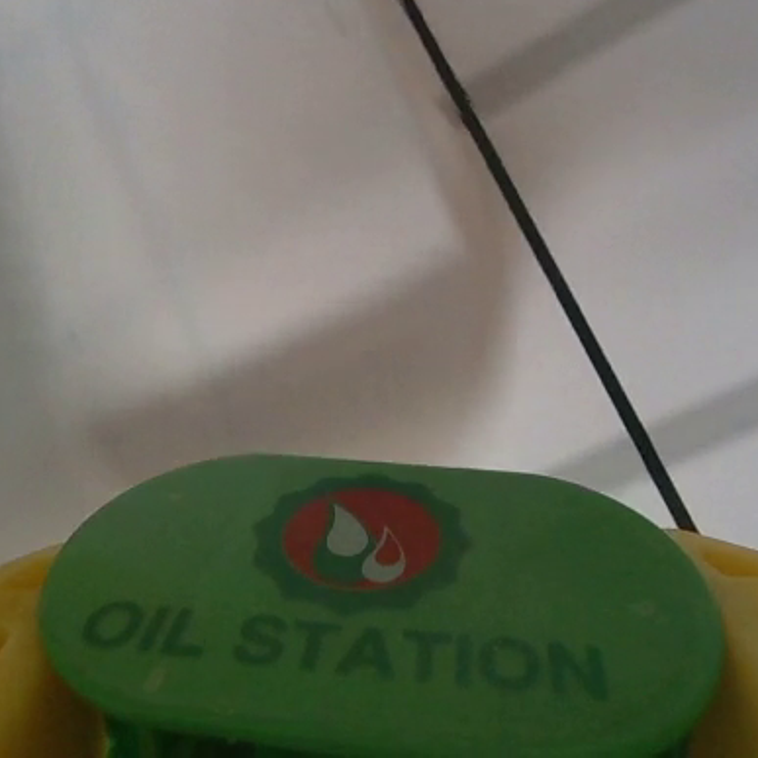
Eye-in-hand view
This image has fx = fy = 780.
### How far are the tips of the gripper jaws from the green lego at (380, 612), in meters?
Around 0.030 metres.

